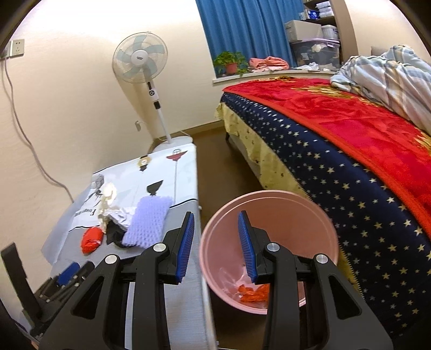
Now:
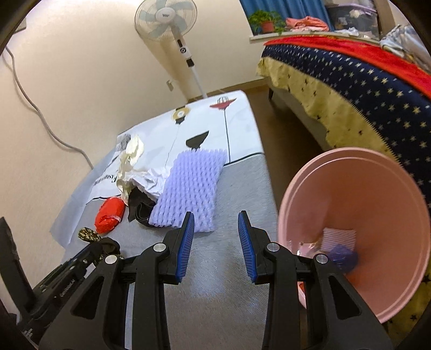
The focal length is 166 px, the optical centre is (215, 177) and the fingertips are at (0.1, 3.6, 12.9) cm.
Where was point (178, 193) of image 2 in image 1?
[140, 225]
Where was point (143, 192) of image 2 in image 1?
[117, 224]
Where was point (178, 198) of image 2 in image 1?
[140, 228]
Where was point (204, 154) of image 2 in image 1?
[157, 199]
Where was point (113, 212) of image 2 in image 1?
[95, 237]
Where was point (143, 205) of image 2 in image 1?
[117, 233]
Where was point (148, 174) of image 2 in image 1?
[120, 211]
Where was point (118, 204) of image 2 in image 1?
[98, 232]
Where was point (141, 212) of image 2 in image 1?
[116, 237]
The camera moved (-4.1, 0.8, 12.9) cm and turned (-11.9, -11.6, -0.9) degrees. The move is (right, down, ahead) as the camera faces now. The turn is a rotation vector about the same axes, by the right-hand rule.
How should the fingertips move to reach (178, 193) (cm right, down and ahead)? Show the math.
Match in image 1: (140, 225)
Lens distortion: too large to triangulate
Depth by eye: about 21.2 cm
Right of the camera = (x - centre x) * depth / focal length = (178 - 215) * 21.2 / 166 = -4.7 cm
Down from the camera = (y - centre y) * depth / focal length = (193 - 177) * 21.2 / 166 = 2.0 cm
From the fingertips = (right, down, depth) - fingertips = (-4.7, 2.0, 21.2) - (0.1, 3.6, 12.9) = (-4.8, -1.6, 8.3) cm
Would the fingertips close on that exact spot? no
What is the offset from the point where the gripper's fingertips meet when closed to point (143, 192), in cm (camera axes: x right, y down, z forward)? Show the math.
Match in image 1: (117, 224)
Lens distortion: too large to triangulate
Depth by eye: about 24.9 cm
Right of the camera: about -11.4 cm
Down from the camera: about 2.4 cm
From the fingertips = (right, down, depth) - fingertips = (-11.4, 2.4, 24.9) - (0.1, 3.6, 12.9) = (-11.5, -1.2, 12.0) cm
Would the fingertips close on that exact spot? no
